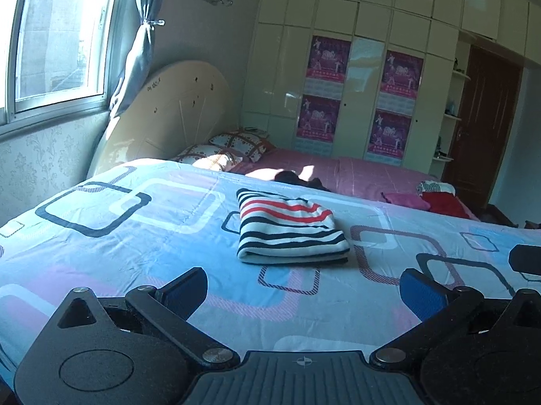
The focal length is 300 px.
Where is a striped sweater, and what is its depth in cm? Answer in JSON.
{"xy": [289, 229], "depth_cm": 60.8}
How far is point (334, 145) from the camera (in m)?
3.009
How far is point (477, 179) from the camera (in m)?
3.444
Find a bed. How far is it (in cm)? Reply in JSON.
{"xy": [108, 243], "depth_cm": 49.0}
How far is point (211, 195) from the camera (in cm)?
78.2
